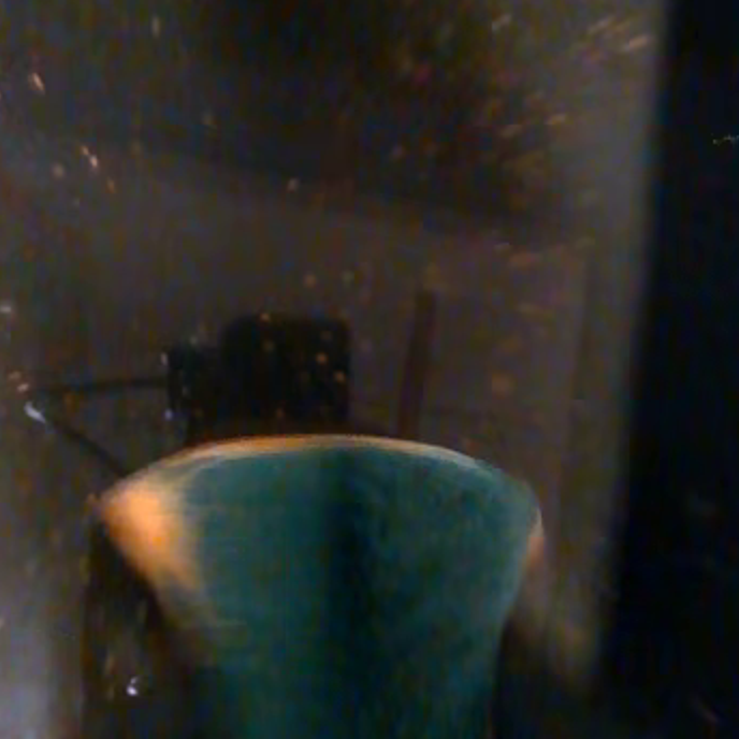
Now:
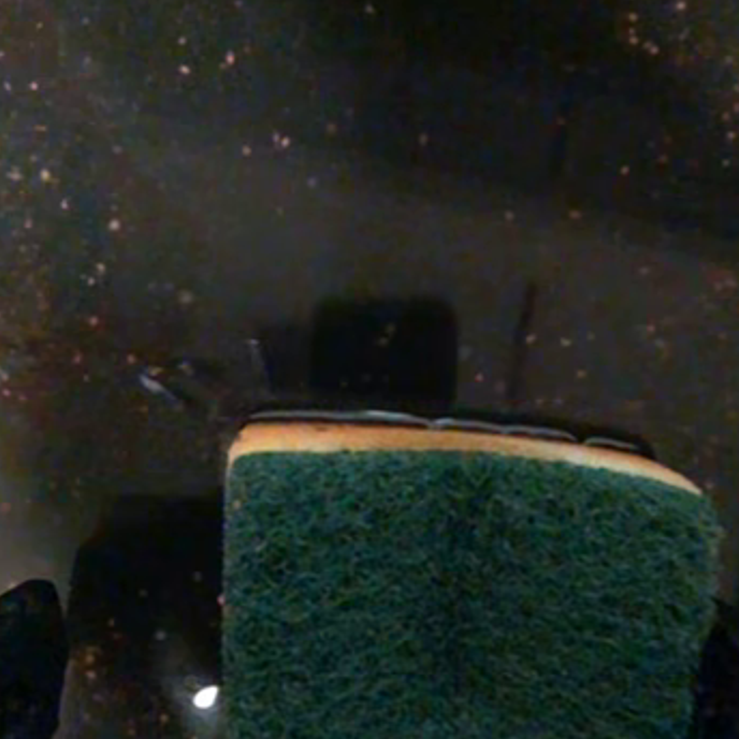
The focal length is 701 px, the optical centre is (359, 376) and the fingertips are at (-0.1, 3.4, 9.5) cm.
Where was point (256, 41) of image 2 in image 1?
[113, 33]
